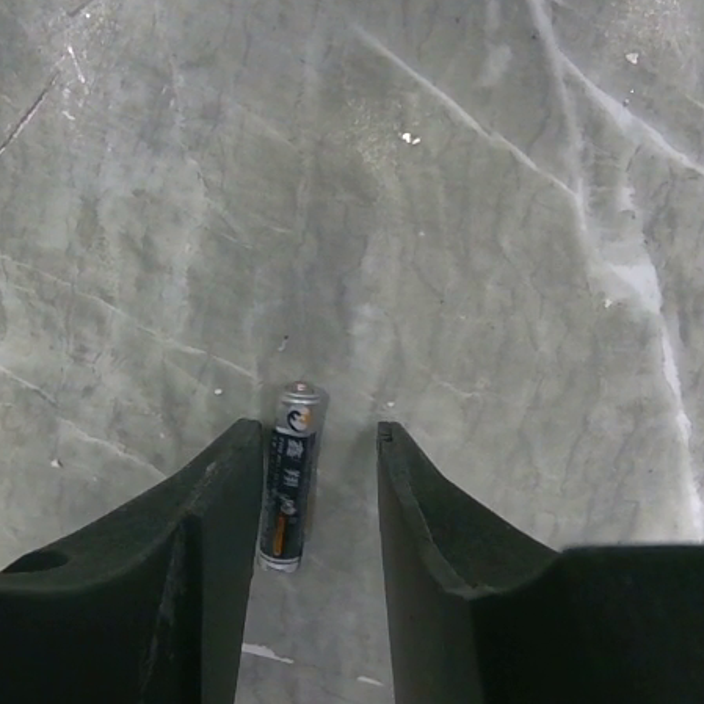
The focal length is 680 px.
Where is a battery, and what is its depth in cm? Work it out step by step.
Pixel: (303, 402)
Opposite edges: (274, 568), (305, 381)
Span in the image = √((305 - 274)² + (568 - 381)²) = 190 px
Real span ≈ 4.5 cm
Distance = focal length · real span / span in the image = 680 · 4.5 / 190 = 16.1 cm
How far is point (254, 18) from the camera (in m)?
0.14
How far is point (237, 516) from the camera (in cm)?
11.5
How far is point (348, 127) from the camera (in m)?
0.14
